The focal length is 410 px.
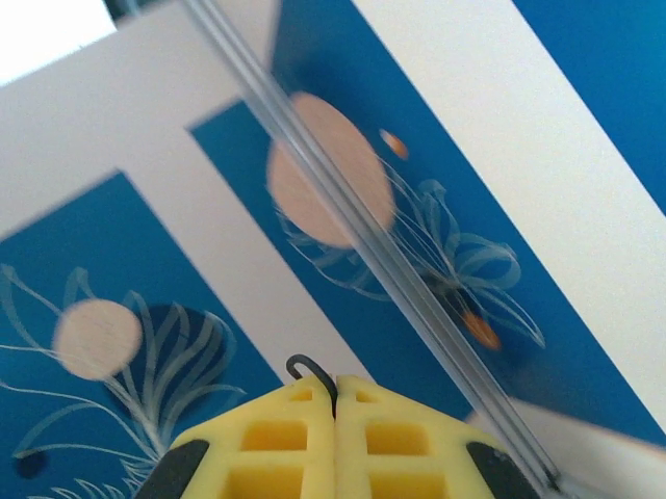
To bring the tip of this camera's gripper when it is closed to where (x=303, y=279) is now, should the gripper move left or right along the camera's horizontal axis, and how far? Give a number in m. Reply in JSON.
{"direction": "left", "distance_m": 0.043}

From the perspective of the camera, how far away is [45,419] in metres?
0.511

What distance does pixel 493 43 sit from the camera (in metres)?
0.278

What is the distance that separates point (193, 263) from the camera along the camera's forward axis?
0.580 metres

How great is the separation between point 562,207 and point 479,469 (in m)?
0.308

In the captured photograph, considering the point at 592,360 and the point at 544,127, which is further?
the point at 592,360

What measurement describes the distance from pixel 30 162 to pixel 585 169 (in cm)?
64.9

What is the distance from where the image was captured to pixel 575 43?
23.5 centimetres

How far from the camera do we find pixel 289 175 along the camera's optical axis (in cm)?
62.9

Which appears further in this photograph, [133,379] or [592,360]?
[133,379]

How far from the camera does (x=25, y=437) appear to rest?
504 millimetres

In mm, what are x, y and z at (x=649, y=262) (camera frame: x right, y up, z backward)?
(221, -9, -281)

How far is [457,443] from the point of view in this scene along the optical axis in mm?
64

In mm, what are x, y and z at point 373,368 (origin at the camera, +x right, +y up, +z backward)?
(63, -179, -613)

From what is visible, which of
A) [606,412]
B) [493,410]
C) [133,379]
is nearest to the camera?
[606,412]

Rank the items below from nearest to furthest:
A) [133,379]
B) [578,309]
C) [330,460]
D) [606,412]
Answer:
1. [330,460]
2. [578,309]
3. [606,412]
4. [133,379]

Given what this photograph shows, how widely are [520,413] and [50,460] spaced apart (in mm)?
642

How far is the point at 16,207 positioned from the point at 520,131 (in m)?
0.611

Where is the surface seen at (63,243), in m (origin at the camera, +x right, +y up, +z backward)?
(-0.360, 0.008, -0.547)

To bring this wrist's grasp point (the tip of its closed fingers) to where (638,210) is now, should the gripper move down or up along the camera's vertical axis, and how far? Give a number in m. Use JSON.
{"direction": "up", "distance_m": 0.059}

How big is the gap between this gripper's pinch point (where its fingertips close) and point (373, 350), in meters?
0.540

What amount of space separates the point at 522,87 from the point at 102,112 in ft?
1.829

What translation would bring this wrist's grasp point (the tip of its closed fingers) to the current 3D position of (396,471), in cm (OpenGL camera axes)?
(0.8, 0.1, 3.5)

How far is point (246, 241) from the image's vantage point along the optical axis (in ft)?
1.971

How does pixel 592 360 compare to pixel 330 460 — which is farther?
pixel 592 360

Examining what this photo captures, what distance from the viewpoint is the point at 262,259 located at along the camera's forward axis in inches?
23.71

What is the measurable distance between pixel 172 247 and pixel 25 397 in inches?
10.11
